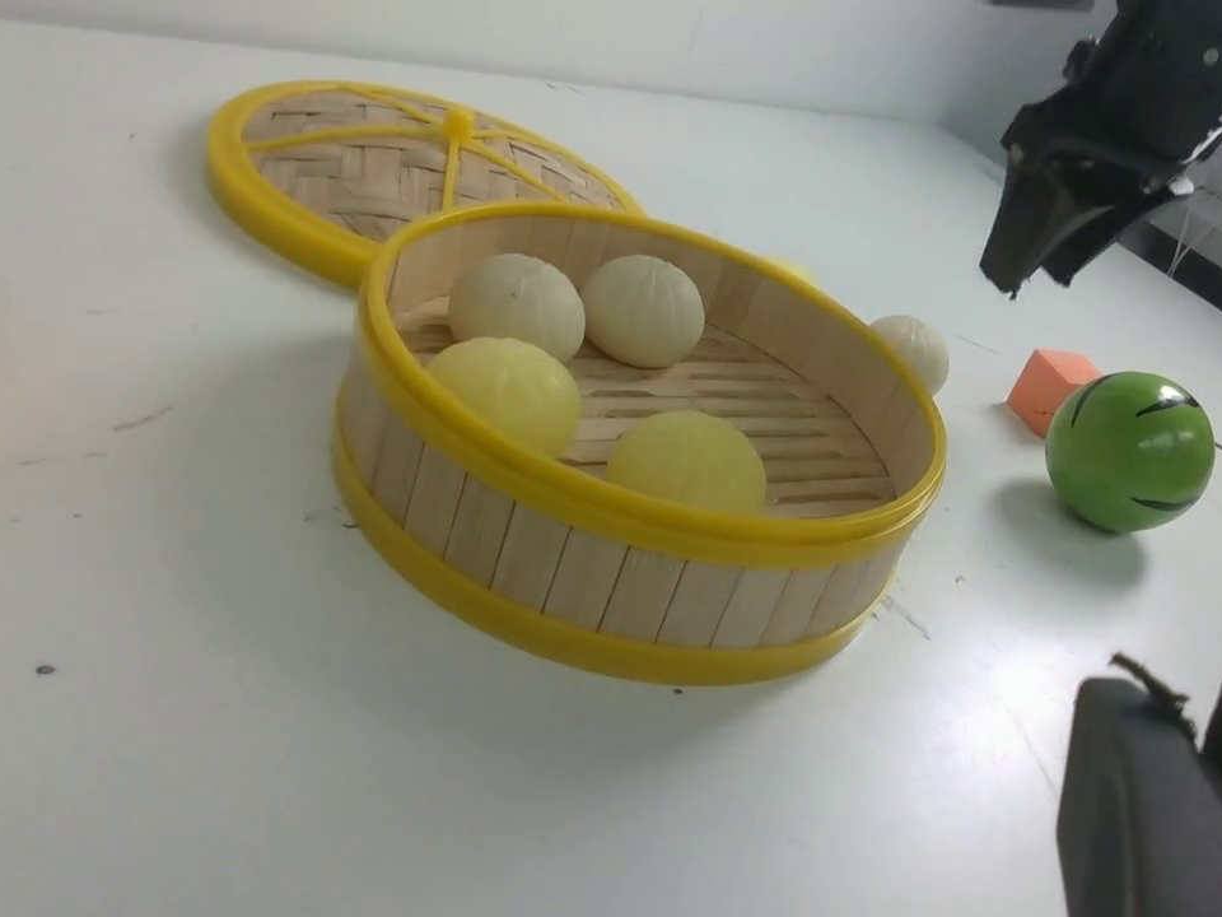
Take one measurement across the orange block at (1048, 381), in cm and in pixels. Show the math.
True size ~ 4.6 cm
Edges: (1018, 414), (1076, 353)
Apparent size = sqrt((1076 - 1018)**2 + (414 - 353)**2) = 84 px
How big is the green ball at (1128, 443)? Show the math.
True size ~ 7.3 cm
Edges: (1115, 373), (1145, 528)
Apparent size = sqrt((1145 - 1115)**2 + (528 - 373)**2) = 158 px
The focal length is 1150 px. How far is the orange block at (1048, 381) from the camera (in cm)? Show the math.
Depth = focal length * true size / apparent size = 1150 * 4.6 / 84 = 63.0 cm
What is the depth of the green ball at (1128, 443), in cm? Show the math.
Depth = focal length * true size / apparent size = 1150 * 7.3 / 158 = 53.1 cm
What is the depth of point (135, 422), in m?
0.383
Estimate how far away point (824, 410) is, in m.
0.503
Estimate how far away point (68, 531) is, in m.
0.335
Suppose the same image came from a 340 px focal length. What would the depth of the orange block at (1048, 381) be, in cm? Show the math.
Depth = focal length * true size / apparent size = 340 * 4.6 / 84 = 18.6 cm
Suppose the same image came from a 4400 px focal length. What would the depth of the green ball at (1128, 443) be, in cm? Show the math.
Depth = focal length * true size / apparent size = 4400 * 7.3 / 158 = 203.3 cm
